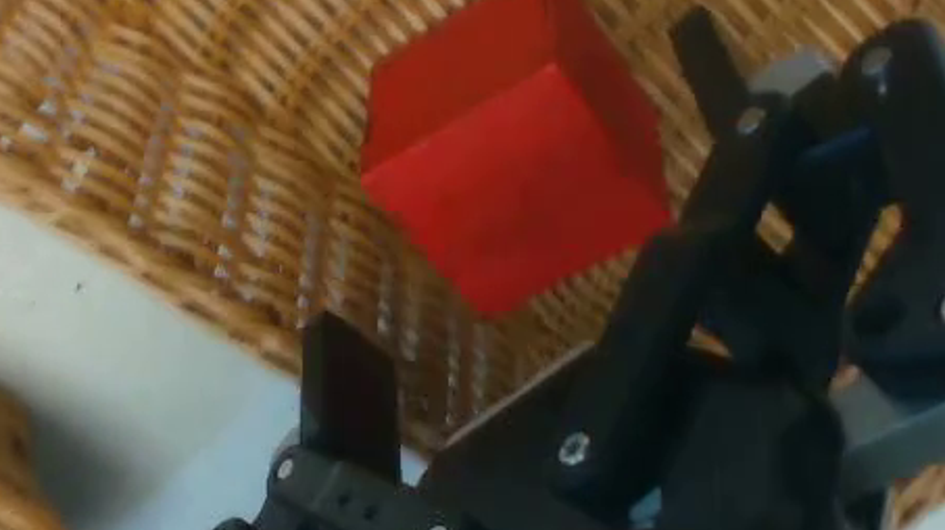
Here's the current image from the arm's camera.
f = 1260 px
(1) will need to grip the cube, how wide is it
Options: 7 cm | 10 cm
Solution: 7 cm
